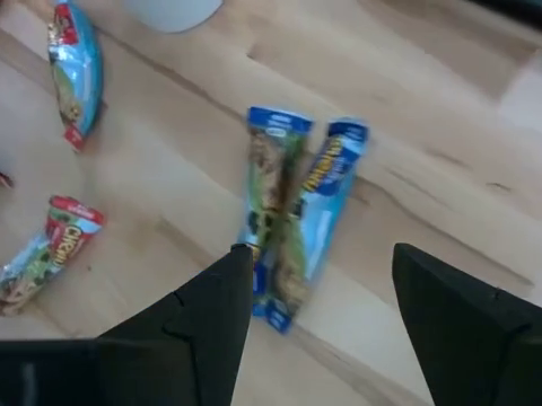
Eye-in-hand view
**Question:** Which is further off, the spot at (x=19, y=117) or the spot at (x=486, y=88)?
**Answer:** The spot at (x=19, y=117).

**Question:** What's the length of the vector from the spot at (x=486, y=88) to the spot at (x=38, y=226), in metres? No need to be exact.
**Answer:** 0.35 metres.

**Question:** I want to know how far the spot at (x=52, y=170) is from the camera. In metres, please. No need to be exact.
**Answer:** 0.32 metres.

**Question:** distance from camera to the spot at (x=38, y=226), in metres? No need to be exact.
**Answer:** 0.32 metres.

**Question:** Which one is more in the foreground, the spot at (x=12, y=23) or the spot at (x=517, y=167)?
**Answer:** The spot at (x=517, y=167).

